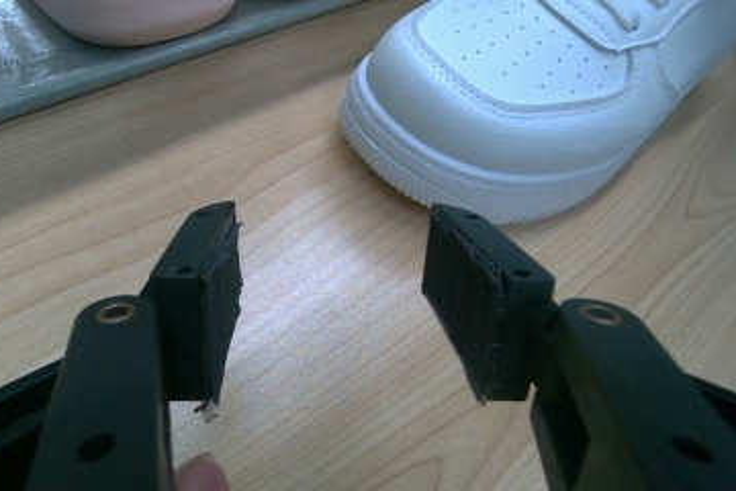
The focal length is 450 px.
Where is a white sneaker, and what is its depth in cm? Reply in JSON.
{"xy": [510, 97], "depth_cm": 15.1}
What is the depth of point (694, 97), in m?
0.267
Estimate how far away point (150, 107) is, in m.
0.195
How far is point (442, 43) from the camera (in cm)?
15.6
